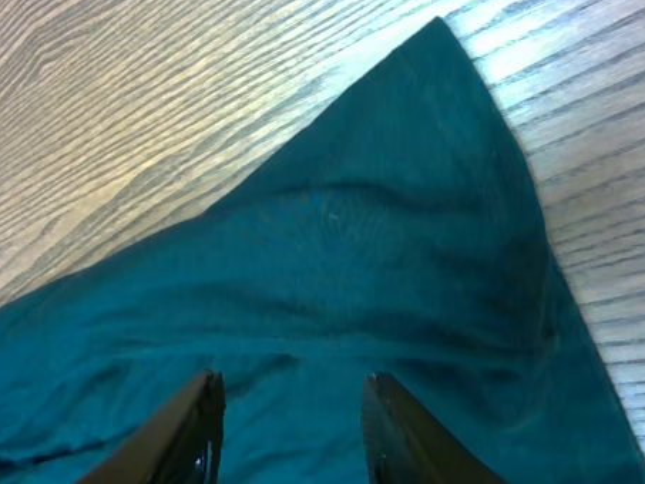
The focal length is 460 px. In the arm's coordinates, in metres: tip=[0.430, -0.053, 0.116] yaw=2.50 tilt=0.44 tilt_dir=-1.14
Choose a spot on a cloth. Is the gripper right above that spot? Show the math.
Cloth: pixel (366, 265)
Going straight down, the gripper lands at: (394, 253)
Offset right in the picture ≈ -0.012 m
Offset up in the picture ≈ -0.006 m
Picture right, in the arm's axes = (cos(yaw), sin(yaw)) = (cos(2.50), sin(2.50)) = (-0.801, 0.598)
Picture up, in the arm's axes = (-sin(yaw), cos(yaw)) = (-0.598, -0.801)
Move = offset right × picture right + offset up × picture up = -0.012 × (-0.801, 0.598) + (-0.006) × (-0.598, -0.801) = (0.013, -0.002) m
Goal = tip + move = (0.430, -0.053) + (0.013, -0.002) = (0.443, -0.055) m
Distance to move = √(0.013² + (-0.002)²) = 0.013 m
Lined up (within 0.02 m)? 0.013 < 0.02, so yes
